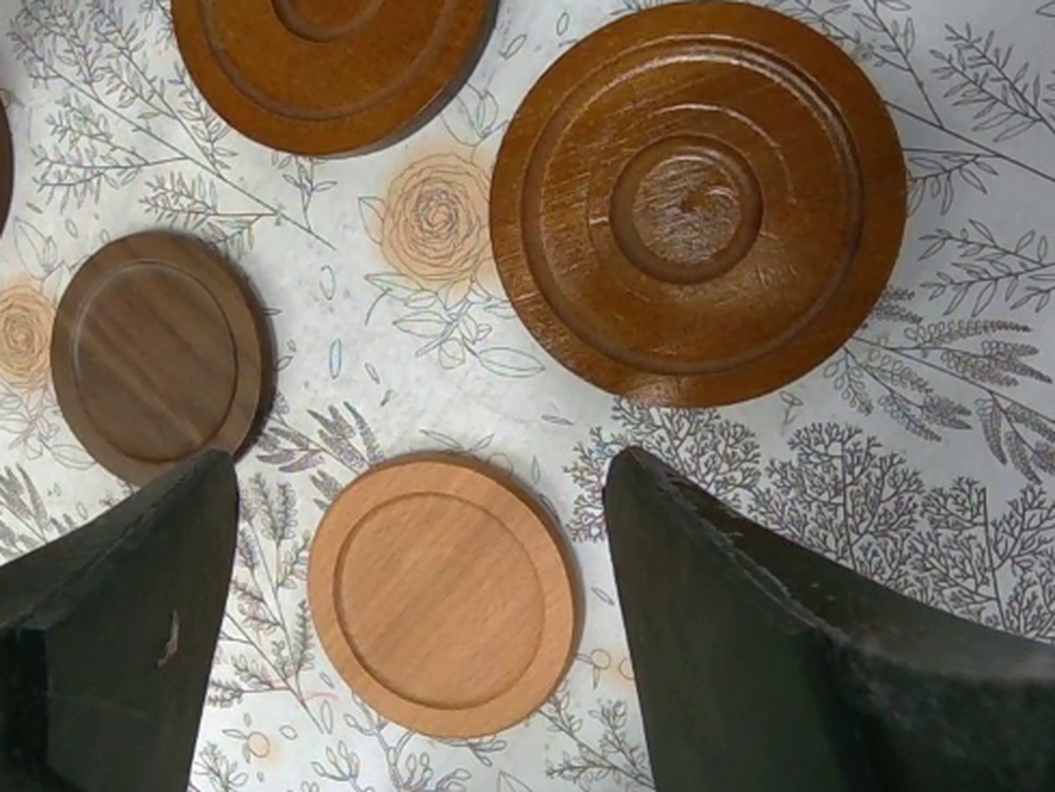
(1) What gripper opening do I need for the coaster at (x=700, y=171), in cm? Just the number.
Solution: 10.8
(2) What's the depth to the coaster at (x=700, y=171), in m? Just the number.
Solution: 0.254
